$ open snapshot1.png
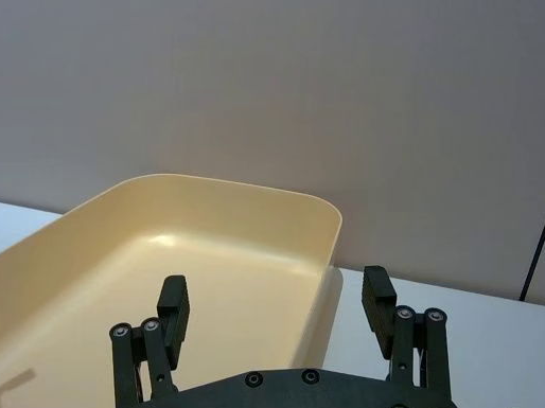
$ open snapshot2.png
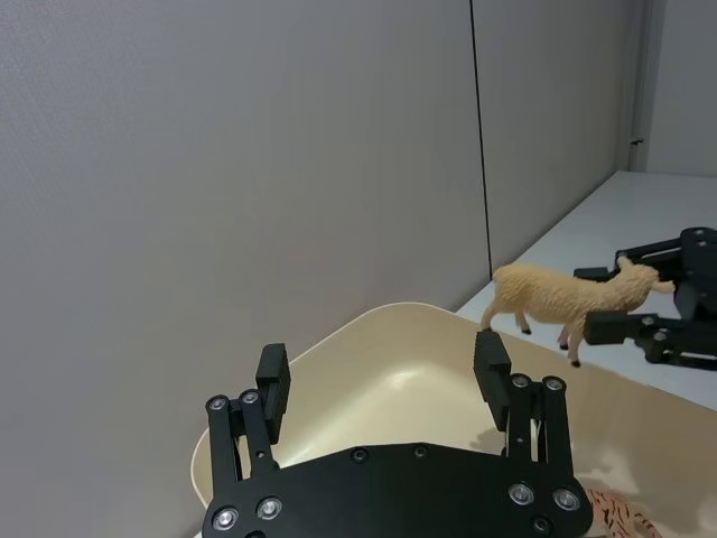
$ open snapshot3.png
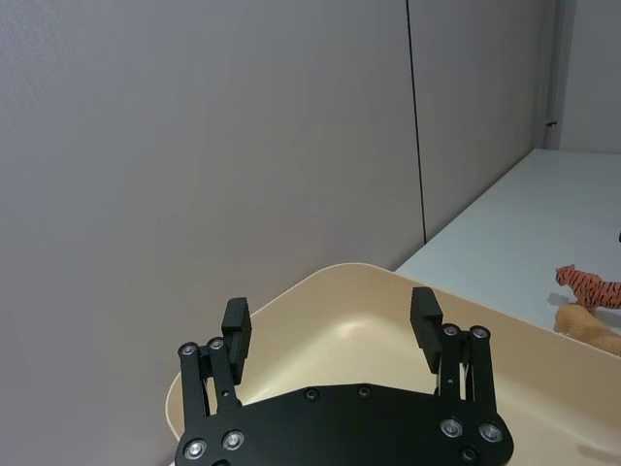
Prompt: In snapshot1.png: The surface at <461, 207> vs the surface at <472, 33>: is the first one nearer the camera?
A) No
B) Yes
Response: A

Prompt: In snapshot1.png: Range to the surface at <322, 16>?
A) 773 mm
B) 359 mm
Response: B

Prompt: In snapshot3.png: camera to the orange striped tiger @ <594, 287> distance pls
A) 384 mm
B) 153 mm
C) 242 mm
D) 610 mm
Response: A

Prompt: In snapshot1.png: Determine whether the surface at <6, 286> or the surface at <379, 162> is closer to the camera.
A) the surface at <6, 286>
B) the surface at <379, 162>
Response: A

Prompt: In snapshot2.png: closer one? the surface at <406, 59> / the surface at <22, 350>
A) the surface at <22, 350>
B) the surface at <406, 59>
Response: A

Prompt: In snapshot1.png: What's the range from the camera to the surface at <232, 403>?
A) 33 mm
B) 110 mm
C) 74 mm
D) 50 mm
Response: B

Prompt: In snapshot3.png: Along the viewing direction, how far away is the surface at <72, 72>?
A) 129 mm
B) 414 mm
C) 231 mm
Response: C

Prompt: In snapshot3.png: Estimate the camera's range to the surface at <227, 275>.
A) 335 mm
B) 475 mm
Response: A

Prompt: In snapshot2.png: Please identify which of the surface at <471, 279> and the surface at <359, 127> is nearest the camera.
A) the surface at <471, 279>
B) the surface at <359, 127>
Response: B

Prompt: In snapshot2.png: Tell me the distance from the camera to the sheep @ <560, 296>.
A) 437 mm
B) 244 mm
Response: B

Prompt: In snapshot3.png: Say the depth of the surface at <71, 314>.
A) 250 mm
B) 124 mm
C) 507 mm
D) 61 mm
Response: A

